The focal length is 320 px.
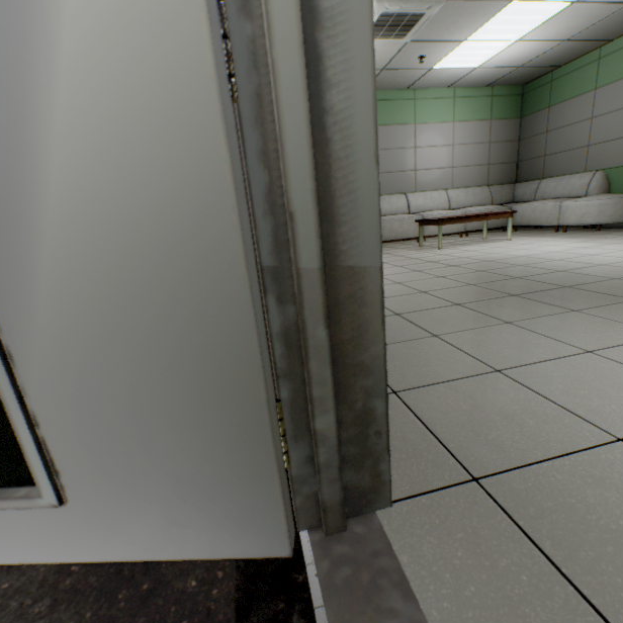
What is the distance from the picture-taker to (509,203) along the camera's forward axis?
817 centimetres

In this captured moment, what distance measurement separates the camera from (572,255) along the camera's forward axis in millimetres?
3959

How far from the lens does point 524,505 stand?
0.80 m

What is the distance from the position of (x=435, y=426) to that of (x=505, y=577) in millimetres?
498

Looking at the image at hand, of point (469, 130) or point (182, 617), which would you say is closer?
point (182, 617)

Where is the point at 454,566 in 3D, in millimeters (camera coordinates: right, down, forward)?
(304, 543, 682)

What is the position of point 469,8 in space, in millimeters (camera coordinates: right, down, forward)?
(2175, -4160, 4458)

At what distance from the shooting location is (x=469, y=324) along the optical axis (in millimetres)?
2052

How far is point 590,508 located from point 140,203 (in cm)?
118

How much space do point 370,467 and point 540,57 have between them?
8.70 meters

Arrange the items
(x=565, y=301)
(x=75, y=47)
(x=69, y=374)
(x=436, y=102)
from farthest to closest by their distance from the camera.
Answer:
(x=436, y=102), (x=565, y=301), (x=69, y=374), (x=75, y=47)

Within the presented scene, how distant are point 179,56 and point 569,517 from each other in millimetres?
1209

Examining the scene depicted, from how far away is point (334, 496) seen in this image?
2.47ft

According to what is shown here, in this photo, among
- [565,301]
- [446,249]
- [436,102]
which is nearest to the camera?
[565,301]

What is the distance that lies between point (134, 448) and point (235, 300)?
393 mm

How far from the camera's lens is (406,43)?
5.27 metres

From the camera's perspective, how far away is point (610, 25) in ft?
17.4

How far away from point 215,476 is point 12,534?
0.53 metres

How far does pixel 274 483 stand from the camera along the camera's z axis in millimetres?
673

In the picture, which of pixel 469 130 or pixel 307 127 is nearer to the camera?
pixel 307 127

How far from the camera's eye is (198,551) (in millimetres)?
738

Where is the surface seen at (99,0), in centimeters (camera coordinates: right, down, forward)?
(-30, -43, 46)

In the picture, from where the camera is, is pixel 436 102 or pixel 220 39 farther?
pixel 436 102
